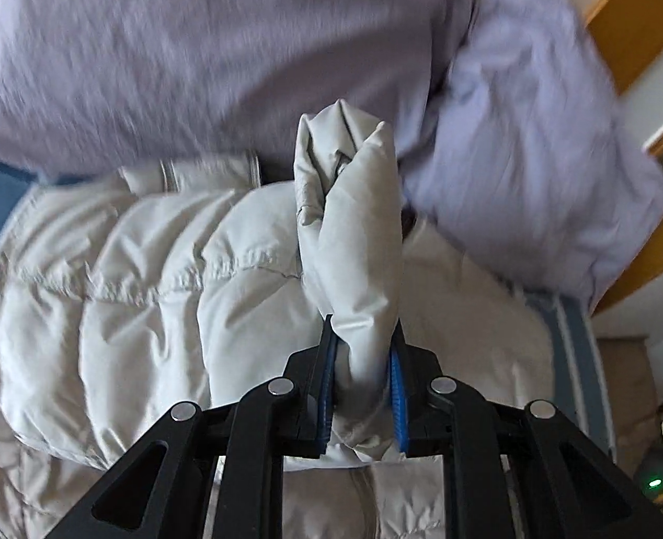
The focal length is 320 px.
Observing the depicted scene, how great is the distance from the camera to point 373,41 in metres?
0.231

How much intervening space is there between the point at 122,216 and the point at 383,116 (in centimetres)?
26.4

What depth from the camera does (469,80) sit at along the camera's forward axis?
0.886 ft

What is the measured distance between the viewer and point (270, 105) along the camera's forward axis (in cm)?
24.8

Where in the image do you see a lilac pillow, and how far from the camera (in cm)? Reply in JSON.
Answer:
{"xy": [533, 155], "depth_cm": 29.9}

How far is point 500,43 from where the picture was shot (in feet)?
0.799

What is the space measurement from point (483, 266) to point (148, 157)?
434 millimetres

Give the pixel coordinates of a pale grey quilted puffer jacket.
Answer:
[146,280]

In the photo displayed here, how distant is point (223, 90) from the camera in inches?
8.84

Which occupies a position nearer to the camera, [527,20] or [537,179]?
[527,20]

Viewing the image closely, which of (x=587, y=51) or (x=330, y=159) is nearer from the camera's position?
(x=330, y=159)

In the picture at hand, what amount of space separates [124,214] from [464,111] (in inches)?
13.44

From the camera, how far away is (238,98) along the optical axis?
23.3 centimetres

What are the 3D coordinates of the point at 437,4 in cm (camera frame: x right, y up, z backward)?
(9.7, 25.8, -22.3)

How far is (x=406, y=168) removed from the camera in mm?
354

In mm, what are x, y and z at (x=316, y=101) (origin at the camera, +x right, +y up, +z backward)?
(-16, 148, -258)

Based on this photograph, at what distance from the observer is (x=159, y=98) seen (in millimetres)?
216

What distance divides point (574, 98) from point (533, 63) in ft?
0.214

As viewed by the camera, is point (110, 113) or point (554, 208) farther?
point (554, 208)
